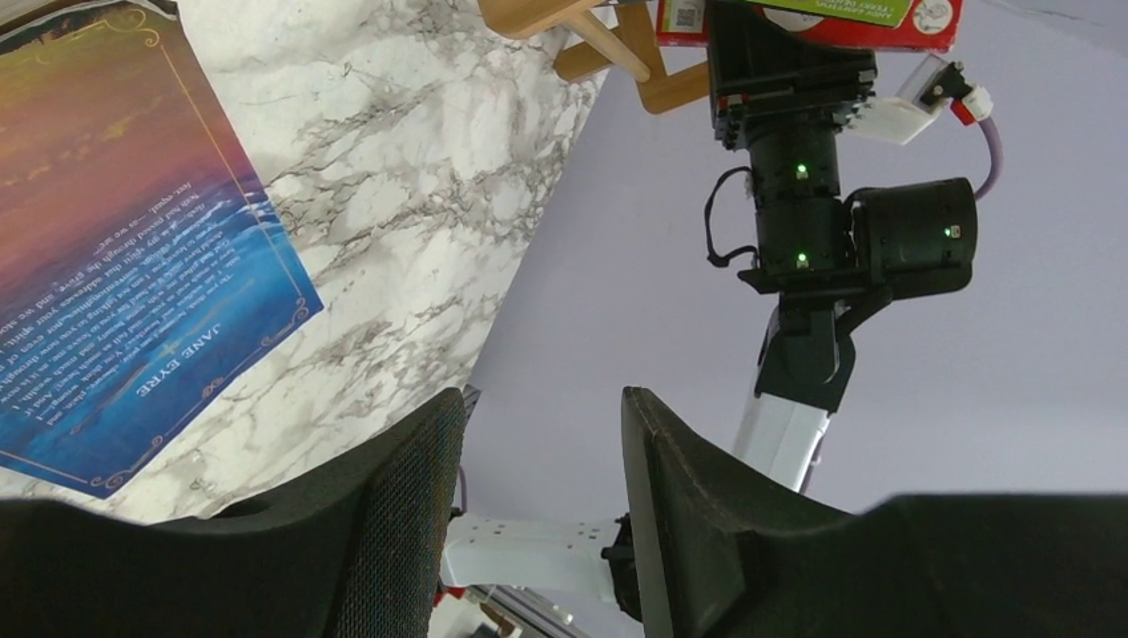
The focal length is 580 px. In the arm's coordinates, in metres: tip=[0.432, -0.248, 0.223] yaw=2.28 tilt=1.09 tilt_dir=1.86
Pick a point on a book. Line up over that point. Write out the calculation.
Book: at (158, 291)
Spot straight below the gripper: (56, 124)
Offset right in the image ≈ -0.028 m (measured parallel to the ground, though from here the point appears right of the landing spot)
Offset up in the image ≈ -0.083 m
Image right, in the arm's axes = (cos(yaw), sin(yaw)) = (cos(2.28), sin(2.28)) = (-0.651, 0.759)
Image up, in the arm's axes = (-sin(yaw), cos(yaw)) = (-0.759, -0.651)
Move = offset right * image right + offset up * image up = -0.028 * (-0.651, 0.759) + (-0.083) * (-0.759, -0.651) = (0.081, 0.033) m
Target = tip + move = (0.432, -0.248) + (0.081, 0.033) = (0.513, -0.215) m
Length of the move = sqrt(0.081^2 + 0.033^2) = 0.087 m
Lined up before the move (within 0.02 m)? 0.087 >= 0.02, so no
